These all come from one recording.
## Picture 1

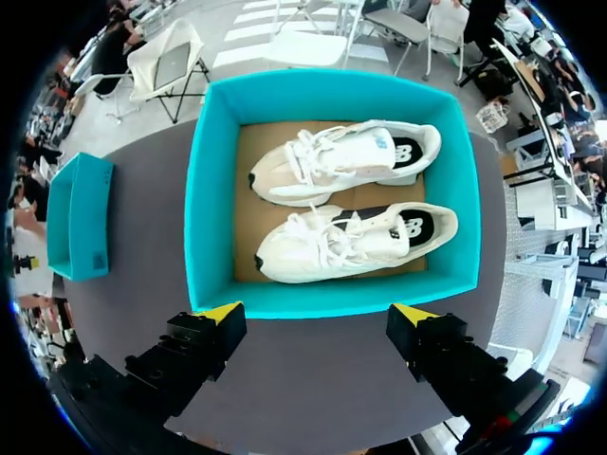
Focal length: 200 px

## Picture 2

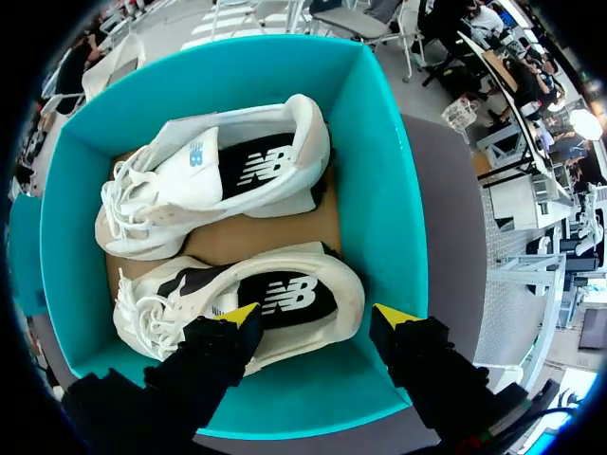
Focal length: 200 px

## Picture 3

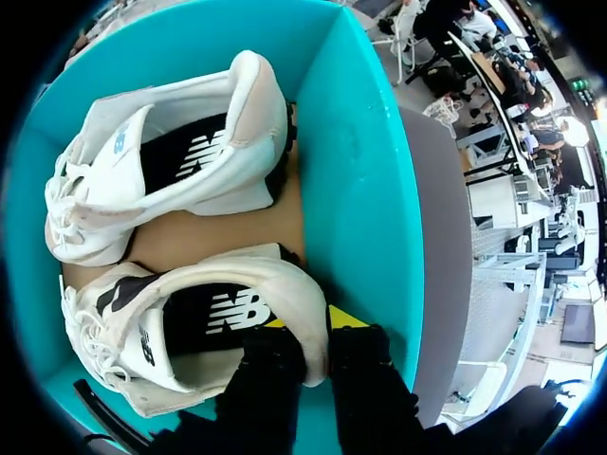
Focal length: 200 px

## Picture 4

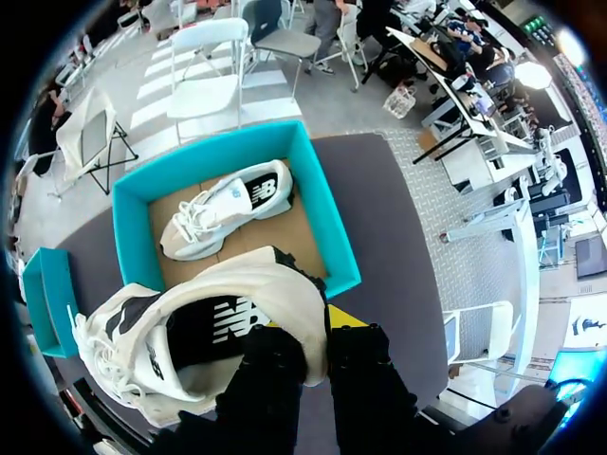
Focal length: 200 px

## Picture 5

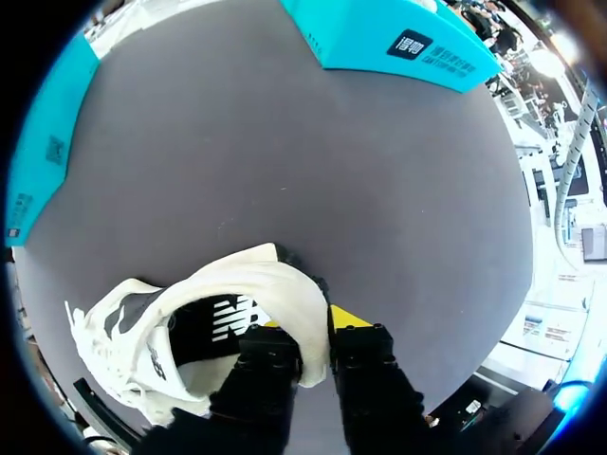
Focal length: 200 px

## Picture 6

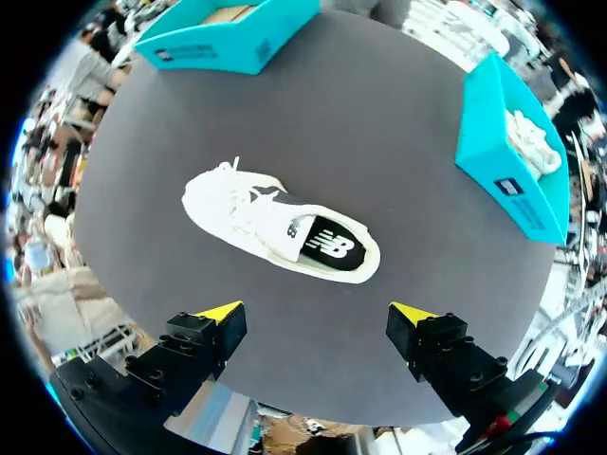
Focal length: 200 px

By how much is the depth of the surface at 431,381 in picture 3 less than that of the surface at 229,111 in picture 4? 93.0 centimeters
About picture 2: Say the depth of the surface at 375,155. approx. 14.0 centimeters
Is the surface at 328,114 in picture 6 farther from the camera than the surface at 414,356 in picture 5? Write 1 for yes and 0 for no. 1
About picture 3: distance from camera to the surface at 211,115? approx. 11.9 centimeters
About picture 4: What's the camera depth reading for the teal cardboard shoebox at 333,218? approx. 31.5 centimeters
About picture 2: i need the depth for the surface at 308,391 approx. 13.2 centimeters
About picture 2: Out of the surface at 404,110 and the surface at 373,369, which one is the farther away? the surface at 404,110
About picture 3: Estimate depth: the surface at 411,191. approx. 6.9 centimeters
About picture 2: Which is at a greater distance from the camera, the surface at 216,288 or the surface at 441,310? the surface at 441,310
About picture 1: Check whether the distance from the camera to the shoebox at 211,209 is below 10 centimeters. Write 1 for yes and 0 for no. 0
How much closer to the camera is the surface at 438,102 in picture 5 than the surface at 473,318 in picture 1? 11.5 centimeters
